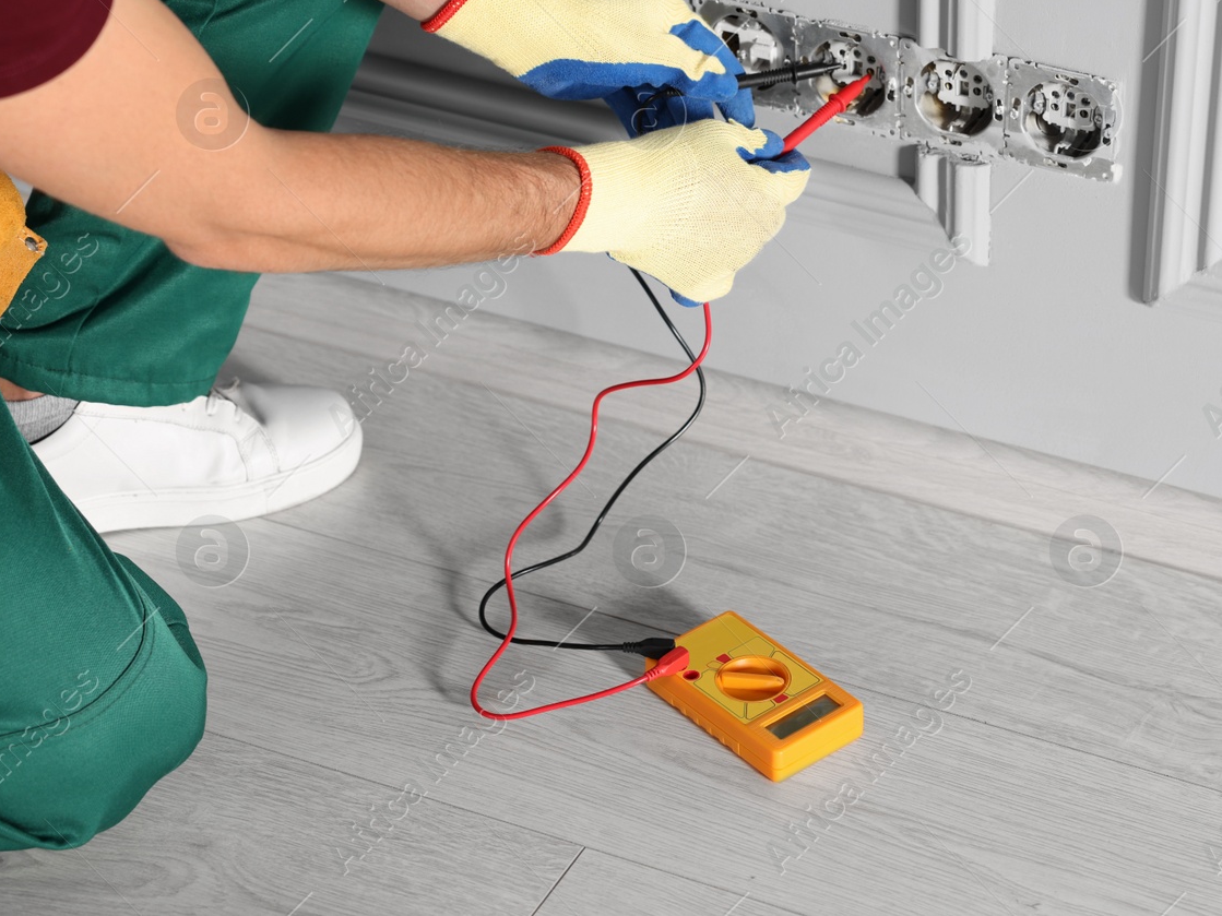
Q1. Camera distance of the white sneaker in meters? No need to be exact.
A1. 1.6

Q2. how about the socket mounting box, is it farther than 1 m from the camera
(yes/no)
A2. Yes.

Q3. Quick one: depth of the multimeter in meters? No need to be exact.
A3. 1.4

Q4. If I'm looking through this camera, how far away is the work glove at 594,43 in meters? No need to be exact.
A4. 1.4

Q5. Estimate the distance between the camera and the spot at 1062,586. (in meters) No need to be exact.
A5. 1.5

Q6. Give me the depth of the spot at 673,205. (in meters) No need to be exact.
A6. 1.4

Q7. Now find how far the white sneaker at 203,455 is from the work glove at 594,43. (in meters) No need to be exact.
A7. 0.4

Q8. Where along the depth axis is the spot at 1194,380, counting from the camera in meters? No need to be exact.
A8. 1.5

